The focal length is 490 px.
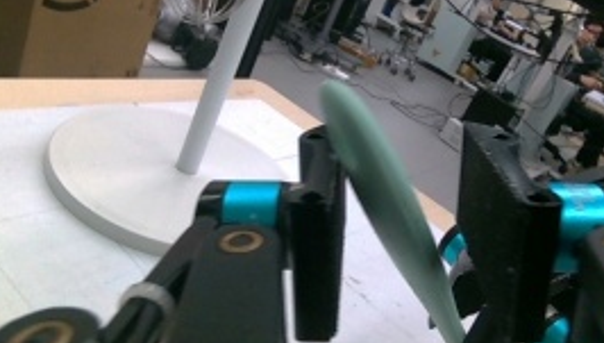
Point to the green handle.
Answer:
(382,189)

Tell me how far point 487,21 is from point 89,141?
5.092 metres

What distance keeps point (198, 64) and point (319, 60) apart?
121.0 centimetres

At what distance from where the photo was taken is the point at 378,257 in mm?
458

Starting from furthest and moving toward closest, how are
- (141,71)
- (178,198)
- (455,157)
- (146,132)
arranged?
(455,157) → (141,71) → (146,132) → (178,198)

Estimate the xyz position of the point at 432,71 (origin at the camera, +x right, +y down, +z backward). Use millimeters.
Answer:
(1356, -1037, -4954)

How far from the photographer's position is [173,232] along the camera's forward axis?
1.186 feet

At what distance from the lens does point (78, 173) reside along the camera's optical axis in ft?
1.233

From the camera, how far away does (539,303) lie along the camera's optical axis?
0.264ft

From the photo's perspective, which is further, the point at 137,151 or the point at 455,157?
the point at 455,157

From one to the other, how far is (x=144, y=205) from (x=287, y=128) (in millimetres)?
285

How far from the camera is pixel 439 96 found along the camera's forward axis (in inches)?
163.61

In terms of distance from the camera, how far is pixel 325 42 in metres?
3.513

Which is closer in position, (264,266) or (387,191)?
(264,266)

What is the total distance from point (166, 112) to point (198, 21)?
212.5 centimetres

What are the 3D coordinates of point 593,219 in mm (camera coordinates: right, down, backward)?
(47, 8, -75)

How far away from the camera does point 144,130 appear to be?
464 mm

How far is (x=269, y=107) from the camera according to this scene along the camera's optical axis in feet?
2.173
